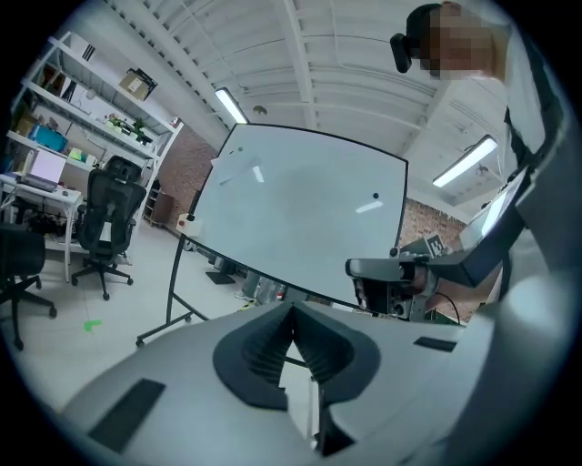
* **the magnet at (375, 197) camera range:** 68 cm.
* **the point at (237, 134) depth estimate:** 85 cm.
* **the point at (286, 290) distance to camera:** 210 cm.
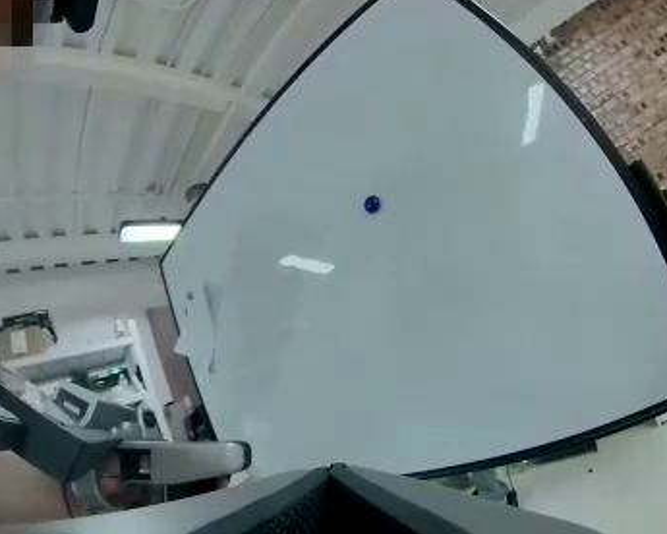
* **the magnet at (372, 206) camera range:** 55 cm.
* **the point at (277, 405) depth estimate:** 69 cm.
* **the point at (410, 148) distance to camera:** 50 cm.
